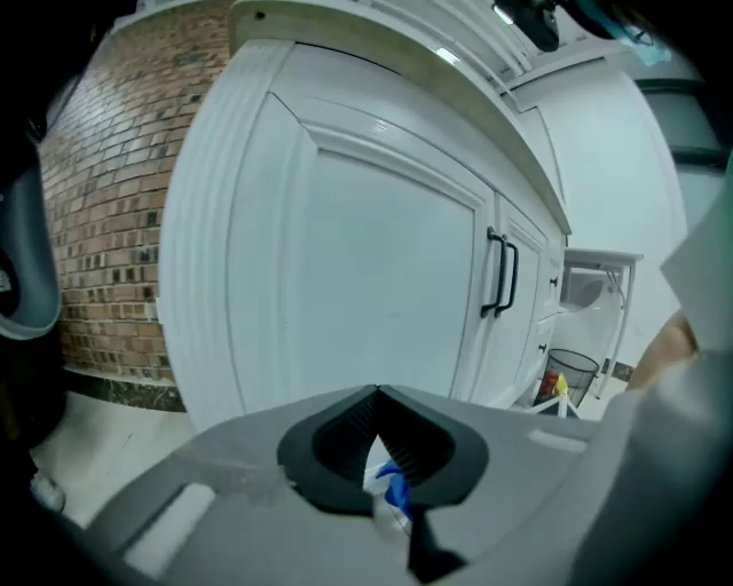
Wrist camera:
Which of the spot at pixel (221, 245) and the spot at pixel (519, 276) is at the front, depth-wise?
The spot at pixel (221, 245).

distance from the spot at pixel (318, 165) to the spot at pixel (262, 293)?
99 mm.

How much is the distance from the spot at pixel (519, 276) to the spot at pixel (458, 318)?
195 mm.

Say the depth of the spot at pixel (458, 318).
201 mm.

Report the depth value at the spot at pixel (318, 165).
105 mm.

